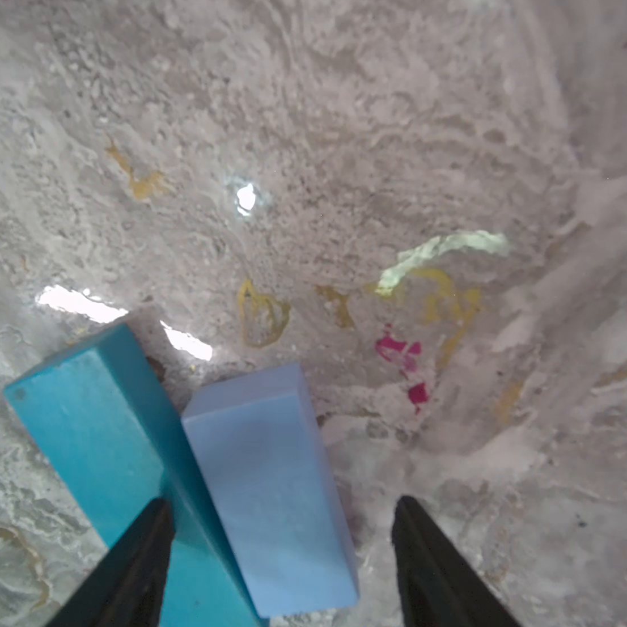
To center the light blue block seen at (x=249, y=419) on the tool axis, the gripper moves 7 mm to the left and 26 mm up.
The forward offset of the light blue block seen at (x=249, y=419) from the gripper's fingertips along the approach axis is 5 mm.
